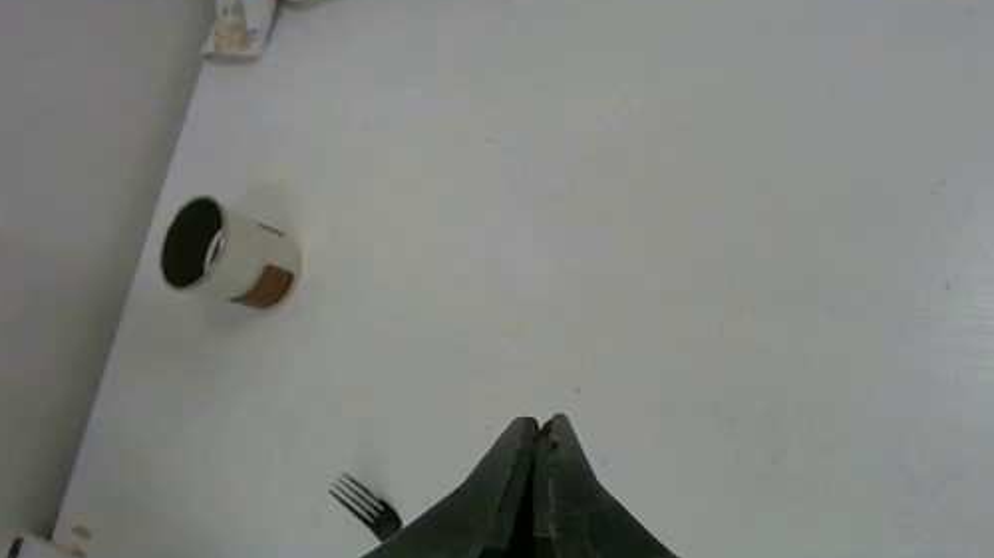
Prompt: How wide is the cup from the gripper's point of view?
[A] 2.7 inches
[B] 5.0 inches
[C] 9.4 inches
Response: A

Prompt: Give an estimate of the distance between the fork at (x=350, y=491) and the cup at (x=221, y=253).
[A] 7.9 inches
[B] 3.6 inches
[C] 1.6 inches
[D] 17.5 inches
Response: A

